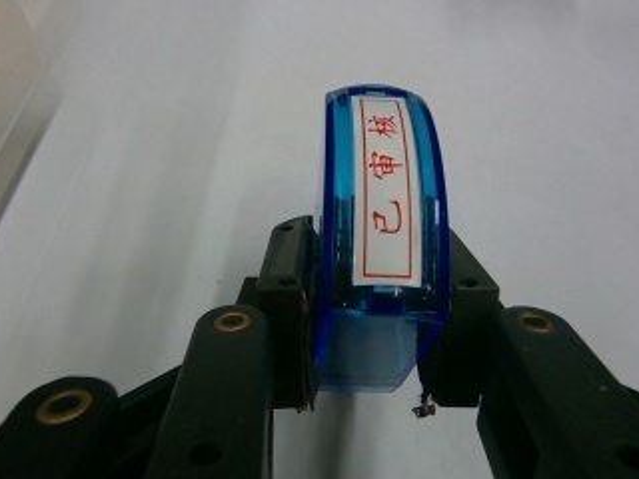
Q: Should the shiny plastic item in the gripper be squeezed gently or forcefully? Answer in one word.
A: Gently
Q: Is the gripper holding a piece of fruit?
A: No, it isn't holding a piece of fruit.
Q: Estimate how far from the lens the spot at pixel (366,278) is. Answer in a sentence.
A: From the look of it, the spot at pixel (366,278) is 0.068 m from the camera.
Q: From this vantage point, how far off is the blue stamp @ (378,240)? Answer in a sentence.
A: The blue stamp @ (378,240) is at a depth of 0.069 m.
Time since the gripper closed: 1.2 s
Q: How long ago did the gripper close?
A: The gripper closed 1.2 seconds ago.
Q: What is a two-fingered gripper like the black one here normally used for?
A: It is normally used to grasp, hold and move objects.
